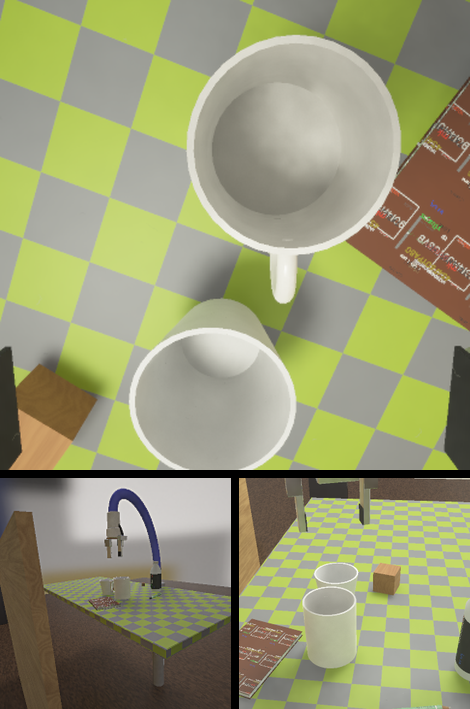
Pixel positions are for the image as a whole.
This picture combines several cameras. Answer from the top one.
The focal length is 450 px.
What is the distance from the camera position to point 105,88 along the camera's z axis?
296mm

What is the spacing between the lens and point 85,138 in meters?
0.302

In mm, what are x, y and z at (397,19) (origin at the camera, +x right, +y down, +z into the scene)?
(100, -132, 285)

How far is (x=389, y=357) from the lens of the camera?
0.325m

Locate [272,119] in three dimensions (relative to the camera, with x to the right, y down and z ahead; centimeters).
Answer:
(2.4, -7.3, 29.3)

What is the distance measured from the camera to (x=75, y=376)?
33.3 cm

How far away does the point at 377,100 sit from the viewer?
0.641 ft

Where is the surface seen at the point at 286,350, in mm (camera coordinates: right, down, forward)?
(37, 83, 325)

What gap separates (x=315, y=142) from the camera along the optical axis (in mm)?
295

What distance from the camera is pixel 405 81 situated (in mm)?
291

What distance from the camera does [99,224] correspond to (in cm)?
31.2

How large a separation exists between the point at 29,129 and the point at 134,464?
0.257 metres

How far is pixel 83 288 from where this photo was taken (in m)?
0.320
